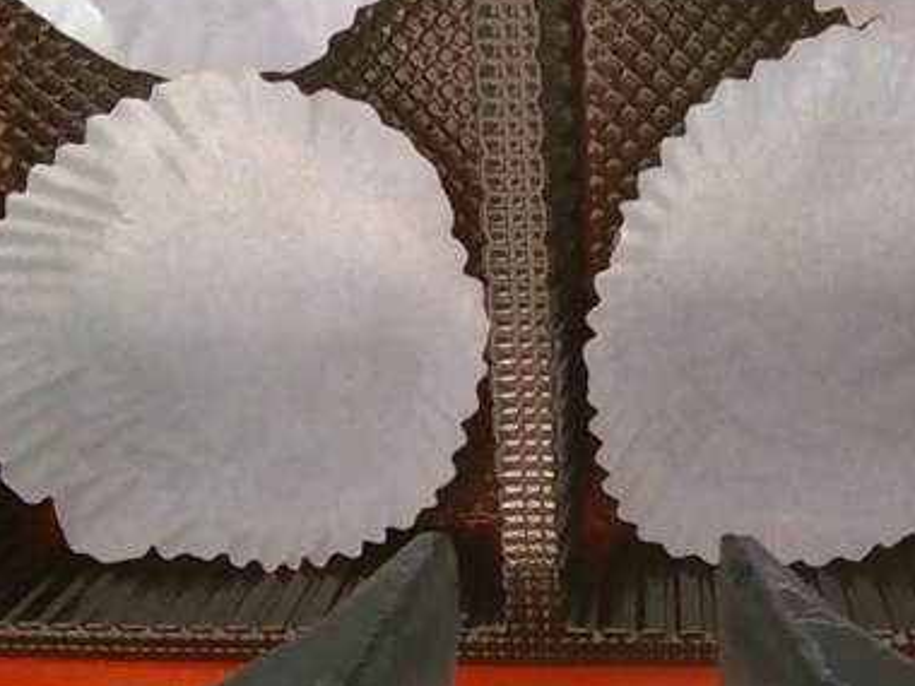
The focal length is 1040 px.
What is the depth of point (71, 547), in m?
0.189
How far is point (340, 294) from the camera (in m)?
0.182
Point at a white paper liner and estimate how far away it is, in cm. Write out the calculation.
Position in the image: (863, 309)
Endpoints: (847, 556), (871, 29)
Size in pixels = √((871 - 847)² + (556 - 29)²) = 528 px
True size ≈ 9.0 cm
Distance = focal length × true size / size in pixels = 1040 × 9.0 / 528 = 17.7 cm
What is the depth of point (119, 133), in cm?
17.2
